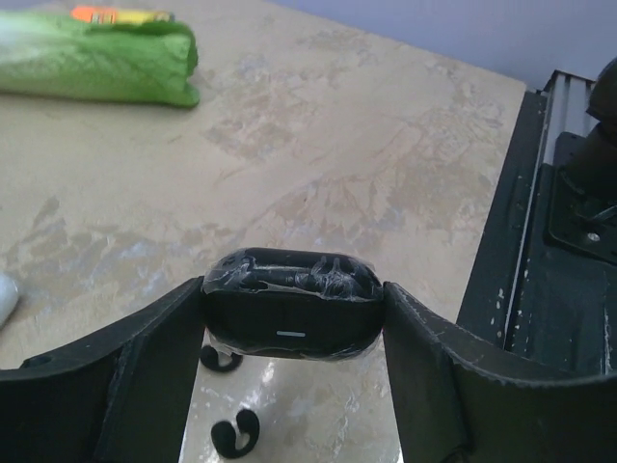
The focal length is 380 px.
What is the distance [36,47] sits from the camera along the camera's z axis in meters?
0.358

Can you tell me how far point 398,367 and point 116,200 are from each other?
290 mm

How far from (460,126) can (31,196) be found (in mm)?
453

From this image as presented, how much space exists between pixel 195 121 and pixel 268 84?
0.388 feet

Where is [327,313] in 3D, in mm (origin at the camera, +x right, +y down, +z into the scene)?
(4, 26, 126)

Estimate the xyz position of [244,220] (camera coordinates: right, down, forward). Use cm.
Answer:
(-6.0, -1.2, 32.1)

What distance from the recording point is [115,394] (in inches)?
3.16

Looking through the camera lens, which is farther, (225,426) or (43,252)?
(43,252)

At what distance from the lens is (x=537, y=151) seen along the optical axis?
0.442 m

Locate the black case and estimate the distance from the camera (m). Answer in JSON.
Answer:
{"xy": [292, 304], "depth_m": 0.125}

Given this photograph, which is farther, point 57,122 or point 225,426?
point 57,122

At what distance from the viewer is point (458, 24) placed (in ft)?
1.945

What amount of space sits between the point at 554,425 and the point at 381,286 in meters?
0.085

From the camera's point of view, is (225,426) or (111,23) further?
(111,23)

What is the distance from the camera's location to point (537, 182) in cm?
40.2

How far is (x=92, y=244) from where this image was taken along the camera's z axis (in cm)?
28.9

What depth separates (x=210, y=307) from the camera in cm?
12.9

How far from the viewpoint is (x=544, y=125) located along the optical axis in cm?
48.5
